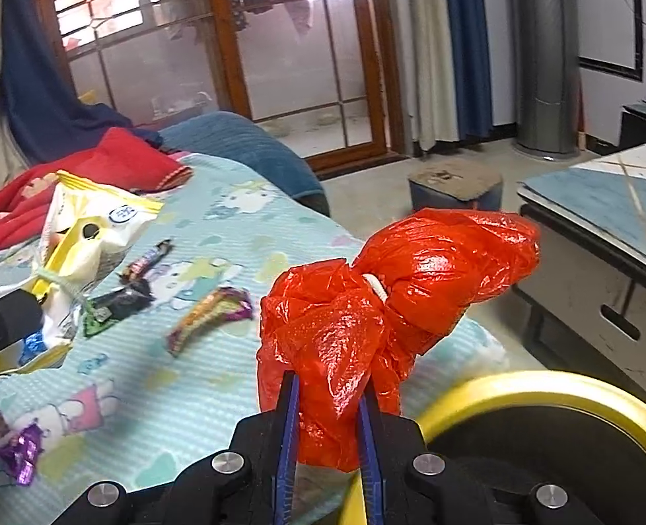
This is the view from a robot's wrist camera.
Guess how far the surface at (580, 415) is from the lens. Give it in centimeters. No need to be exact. 27 cm.
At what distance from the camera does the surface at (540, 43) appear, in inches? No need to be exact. 67 in.
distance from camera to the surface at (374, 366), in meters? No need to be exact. 0.12 m.
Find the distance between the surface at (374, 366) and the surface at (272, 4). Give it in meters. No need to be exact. 2.09 m.
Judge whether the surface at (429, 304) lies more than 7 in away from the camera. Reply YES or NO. NO.
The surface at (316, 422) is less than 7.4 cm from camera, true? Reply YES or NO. NO.
